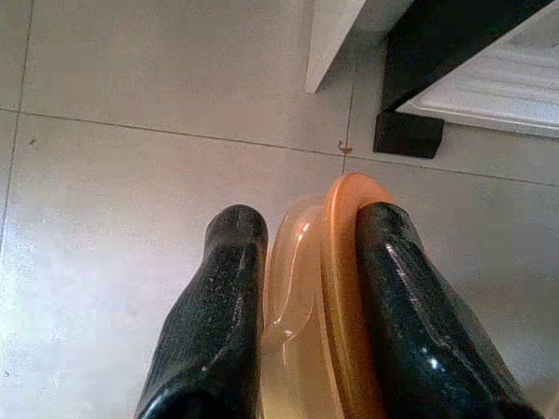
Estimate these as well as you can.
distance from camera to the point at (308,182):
66 cm
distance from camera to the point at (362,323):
7 cm
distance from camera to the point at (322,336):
7 cm
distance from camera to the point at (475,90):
55 cm
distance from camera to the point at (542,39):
54 cm
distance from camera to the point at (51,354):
65 cm
